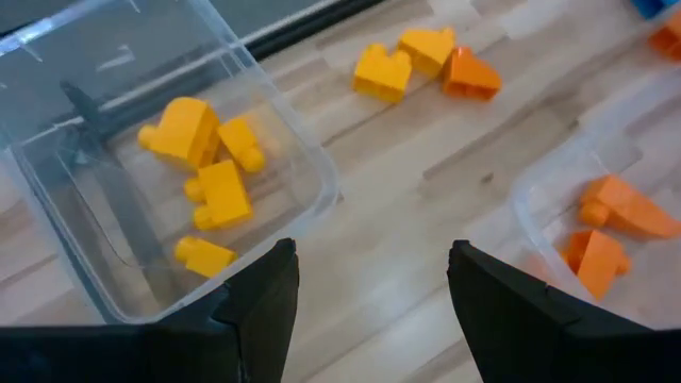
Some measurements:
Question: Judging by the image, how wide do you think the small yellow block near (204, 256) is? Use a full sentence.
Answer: The breadth of the small yellow block near (204, 256) is about 1.2 in.

